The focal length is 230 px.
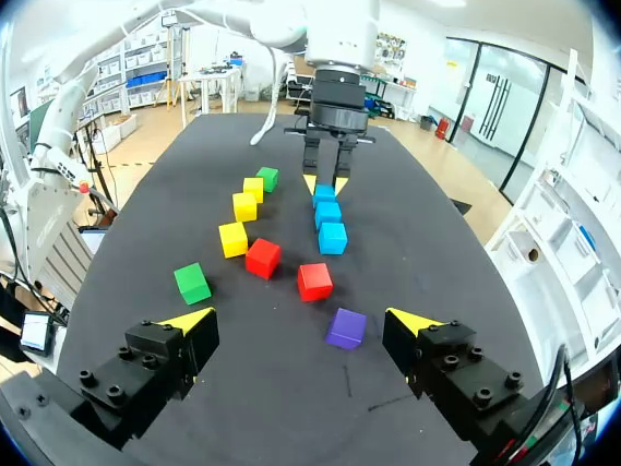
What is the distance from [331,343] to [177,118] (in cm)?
370.1

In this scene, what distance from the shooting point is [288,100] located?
372.7 cm

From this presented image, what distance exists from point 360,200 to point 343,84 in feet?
0.69

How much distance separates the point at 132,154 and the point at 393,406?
292.3cm

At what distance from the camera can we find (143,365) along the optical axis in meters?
0.05

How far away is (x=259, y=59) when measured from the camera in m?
3.21

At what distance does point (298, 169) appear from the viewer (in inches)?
17.73

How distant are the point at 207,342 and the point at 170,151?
1.730ft

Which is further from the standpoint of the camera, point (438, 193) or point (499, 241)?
point (499, 241)

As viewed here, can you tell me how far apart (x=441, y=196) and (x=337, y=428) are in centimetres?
50.2

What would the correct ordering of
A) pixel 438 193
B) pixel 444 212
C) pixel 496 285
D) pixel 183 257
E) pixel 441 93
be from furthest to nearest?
pixel 441 93 → pixel 438 193 → pixel 444 212 → pixel 496 285 → pixel 183 257

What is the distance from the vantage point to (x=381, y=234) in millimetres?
349

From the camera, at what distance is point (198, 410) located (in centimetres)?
14.3

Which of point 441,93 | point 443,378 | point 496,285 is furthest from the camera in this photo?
point 441,93

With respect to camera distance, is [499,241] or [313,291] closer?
[313,291]

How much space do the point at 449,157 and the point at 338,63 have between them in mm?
3698

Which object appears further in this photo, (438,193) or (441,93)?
(441,93)

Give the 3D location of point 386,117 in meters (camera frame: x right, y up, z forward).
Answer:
(1.528, 2.311, 4.020)

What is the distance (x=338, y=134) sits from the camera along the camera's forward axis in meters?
0.31

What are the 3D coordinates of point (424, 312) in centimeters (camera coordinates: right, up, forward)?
(14.3, -10.1, 25.4)

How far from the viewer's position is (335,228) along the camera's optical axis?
11.74 inches

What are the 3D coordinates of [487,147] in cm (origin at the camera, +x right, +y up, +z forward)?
(303.6, 145.6, 289.5)

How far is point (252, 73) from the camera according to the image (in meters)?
3.37
